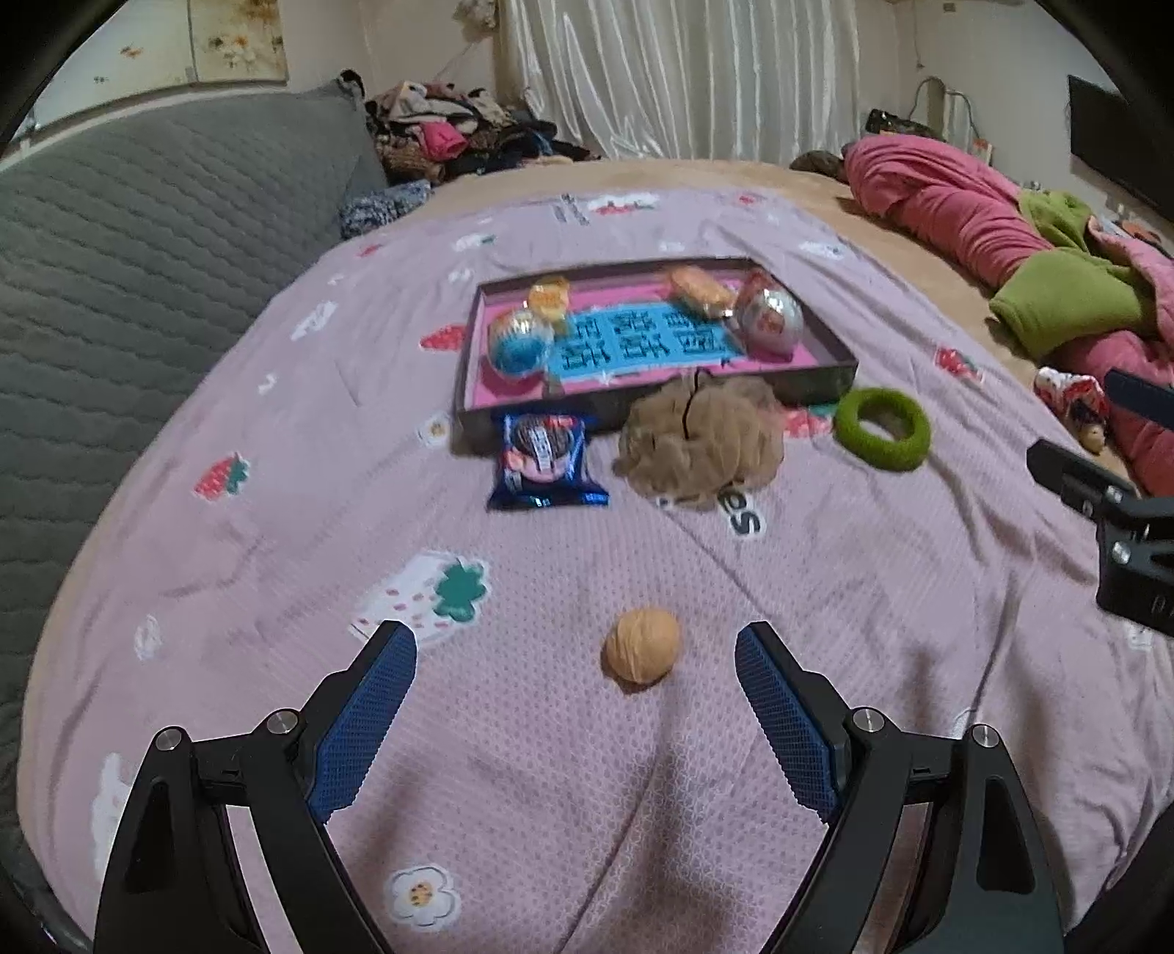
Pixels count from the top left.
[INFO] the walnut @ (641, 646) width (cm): 3.2
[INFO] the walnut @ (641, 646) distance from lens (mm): 183
